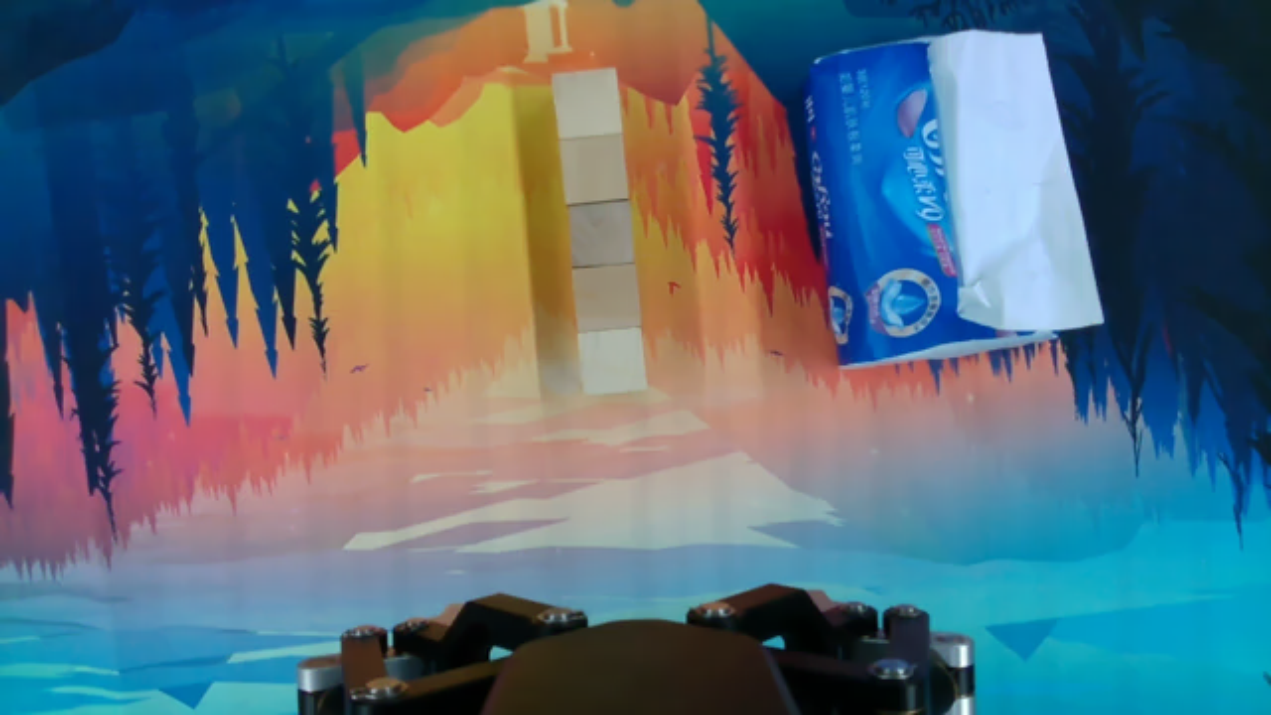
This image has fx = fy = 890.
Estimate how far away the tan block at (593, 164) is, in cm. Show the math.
Physical span: about 2.9 cm
Endpoints: (591, 137), (597, 200)
Apparent span = sqrt((597 - 591)^2 + (200 - 137)^2) = 63 px
Depth = focal length * physical span / apparent span = 890 * 2.9 / 63 = 41.0 cm
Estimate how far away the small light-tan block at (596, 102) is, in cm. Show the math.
Physical span: about 2.9 cm
Endpoints: (557, 107), (620, 100)
Apparent span = sqrt((620 - 557)^2 + (107 - 100)^2) = 63 px
Depth = focal length * physical span / apparent span = 890 * 2.9 / 63 = 41.0 cm
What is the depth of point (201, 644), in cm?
43.9
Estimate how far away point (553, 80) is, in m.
0.413
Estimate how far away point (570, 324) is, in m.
0.438
